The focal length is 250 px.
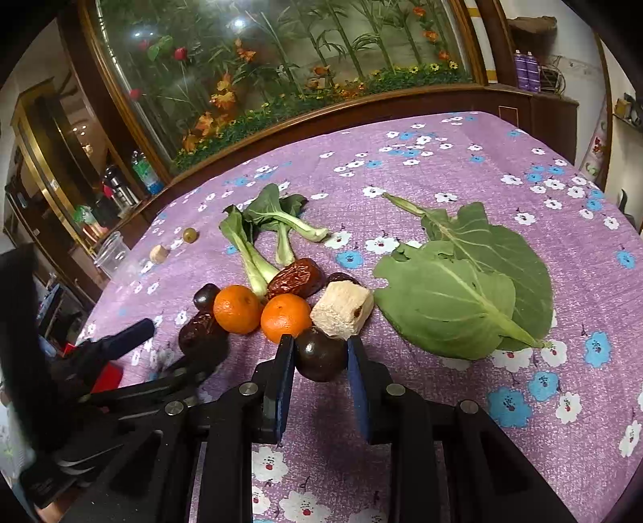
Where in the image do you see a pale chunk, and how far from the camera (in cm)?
(342,308), 13.5 cm

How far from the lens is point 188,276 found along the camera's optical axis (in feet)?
0.919

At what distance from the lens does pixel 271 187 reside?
28.7cm

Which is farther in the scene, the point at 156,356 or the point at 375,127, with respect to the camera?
the point at 375,127

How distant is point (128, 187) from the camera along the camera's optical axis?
1.280 meters

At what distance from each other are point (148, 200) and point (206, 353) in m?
1.558

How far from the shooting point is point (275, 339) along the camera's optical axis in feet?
0.493

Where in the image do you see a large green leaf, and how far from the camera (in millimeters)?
(462, 290), 125 millimeters

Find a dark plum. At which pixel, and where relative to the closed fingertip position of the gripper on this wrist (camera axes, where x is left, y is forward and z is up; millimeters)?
(322,354), offset (-1, -19, 1)

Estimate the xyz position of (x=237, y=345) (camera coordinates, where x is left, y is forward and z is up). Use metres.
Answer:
(0.062, 0.176, -0.052)

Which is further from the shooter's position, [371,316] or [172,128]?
[172,128]

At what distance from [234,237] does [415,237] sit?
18.9 cm

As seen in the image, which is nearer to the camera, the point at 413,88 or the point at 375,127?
the point at 375,127

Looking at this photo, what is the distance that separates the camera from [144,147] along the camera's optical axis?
103.1cm

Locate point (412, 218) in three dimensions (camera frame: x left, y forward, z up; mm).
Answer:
(-86, 207, 54)

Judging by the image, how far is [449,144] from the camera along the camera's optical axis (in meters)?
0.286

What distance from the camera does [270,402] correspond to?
7.0 centimetres

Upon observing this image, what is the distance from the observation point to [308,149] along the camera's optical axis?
44.7 centimetres

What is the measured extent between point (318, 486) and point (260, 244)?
22.7 centimetres

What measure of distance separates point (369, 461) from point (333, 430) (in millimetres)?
27
